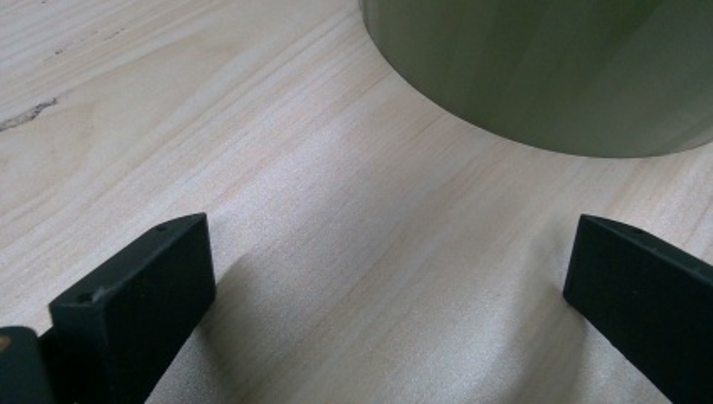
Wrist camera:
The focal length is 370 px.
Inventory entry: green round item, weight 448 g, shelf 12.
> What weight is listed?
The listed weight is 448 g.
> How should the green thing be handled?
Gently, keeping it upright
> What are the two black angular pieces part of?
Gripper
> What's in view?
Green rounded object, wood-grain surface, black gripper fingers
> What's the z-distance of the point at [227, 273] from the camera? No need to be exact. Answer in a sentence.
The point at [227, 273] appears at a camera distance of 4 in.
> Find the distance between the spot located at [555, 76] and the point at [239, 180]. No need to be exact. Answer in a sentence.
Taking depth into account, the spot located at [555, 76] and the point at [239, 180] are 4 in apart.
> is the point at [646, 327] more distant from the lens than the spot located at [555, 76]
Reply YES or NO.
NO
